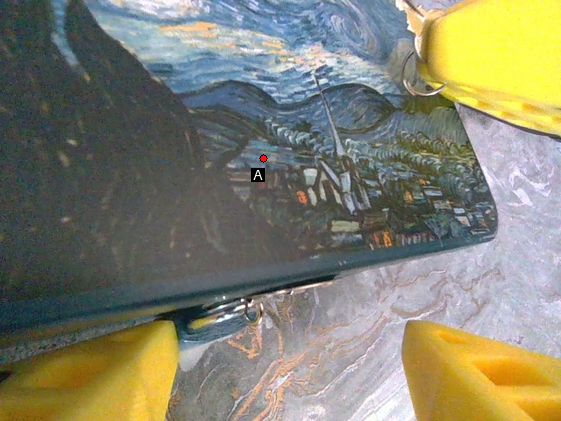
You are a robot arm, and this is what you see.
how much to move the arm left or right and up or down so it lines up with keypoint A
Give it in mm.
left by 5 mm; up by 54 mm
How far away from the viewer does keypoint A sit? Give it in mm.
61 mm
